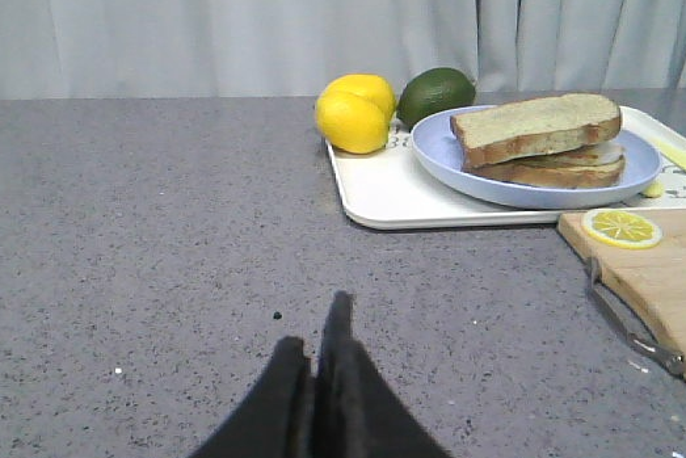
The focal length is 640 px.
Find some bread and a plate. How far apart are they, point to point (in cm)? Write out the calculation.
Bread: pixel (537, 126), depth ≈ 56.7 cm
Plate: pixel (642, 169), depth ≈ 58.3 cm
Difference across the image ≈ 10.5 cm
Depth difference = 58.3 − 56.7 = 1.6 cm
Straight-line distance = √(difference across the image² + depth difference²) = √(10.5² + 1.6²) = 10.6 cm
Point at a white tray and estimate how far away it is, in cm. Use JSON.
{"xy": [387, 194], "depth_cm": 58.6}
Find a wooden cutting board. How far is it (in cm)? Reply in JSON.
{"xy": [682, 284], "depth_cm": 43.7}
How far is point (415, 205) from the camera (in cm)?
56.8
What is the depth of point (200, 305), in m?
0.436
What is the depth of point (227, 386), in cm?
36.7
